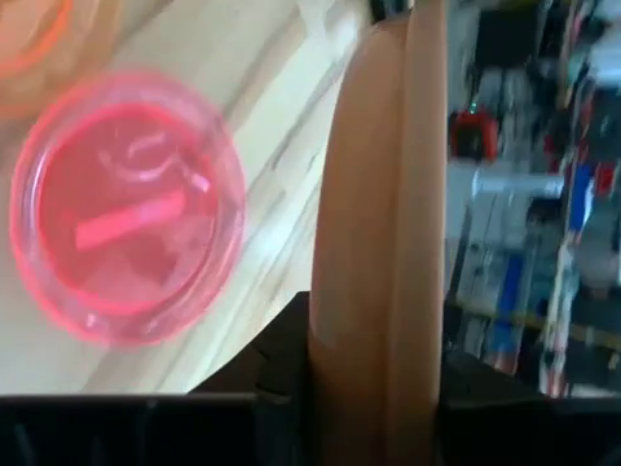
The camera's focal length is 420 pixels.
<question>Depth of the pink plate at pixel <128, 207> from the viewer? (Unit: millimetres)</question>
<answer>242 mm.</answer>
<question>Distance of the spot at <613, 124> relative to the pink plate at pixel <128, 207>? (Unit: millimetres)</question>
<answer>4416 mm.</answer>
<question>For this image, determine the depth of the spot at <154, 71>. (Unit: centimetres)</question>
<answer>24.8 cm.</answer>
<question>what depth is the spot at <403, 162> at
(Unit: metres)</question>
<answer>0.071 m.</answer>
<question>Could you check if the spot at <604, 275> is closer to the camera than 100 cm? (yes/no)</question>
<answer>No.</answer>
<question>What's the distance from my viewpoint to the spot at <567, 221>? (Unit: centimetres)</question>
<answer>338.7 cm.</answer>
